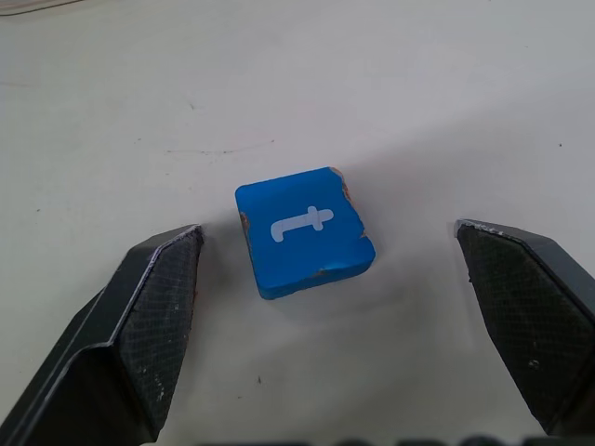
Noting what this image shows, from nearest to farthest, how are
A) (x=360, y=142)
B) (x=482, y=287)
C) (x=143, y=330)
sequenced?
(x=143, y=330), (x=482, y=287), (x=360, y=142)

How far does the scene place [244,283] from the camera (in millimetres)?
101

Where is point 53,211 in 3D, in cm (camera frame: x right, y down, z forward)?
(-7.2, -0.3, 10.8)

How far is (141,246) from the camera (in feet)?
0.25

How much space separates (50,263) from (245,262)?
54 mm

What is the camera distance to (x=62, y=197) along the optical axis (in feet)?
0.36

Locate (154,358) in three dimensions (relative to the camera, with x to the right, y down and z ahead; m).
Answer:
(-0.026, 0.025, 0.067)

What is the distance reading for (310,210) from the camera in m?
0.10

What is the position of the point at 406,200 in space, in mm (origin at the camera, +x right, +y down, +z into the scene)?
(35, -7, 113)

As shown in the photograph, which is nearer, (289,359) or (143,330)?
(143,330)

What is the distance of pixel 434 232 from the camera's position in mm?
109

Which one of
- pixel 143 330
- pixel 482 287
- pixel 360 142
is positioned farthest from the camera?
pixel 360 142

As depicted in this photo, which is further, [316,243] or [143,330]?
[316,243]

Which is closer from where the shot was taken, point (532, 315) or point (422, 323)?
point (532, 315)

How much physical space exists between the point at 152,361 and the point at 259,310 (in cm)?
3.5

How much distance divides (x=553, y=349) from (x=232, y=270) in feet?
0.24

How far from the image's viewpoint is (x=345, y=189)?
0.10 m

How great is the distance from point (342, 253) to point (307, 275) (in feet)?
0.04

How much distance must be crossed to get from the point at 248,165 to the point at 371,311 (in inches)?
2.33

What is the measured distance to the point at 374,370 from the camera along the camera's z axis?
0.296ft

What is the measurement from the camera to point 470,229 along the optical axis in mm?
93

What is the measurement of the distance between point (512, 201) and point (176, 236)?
3.92 inches

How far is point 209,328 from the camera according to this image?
0.309 feet
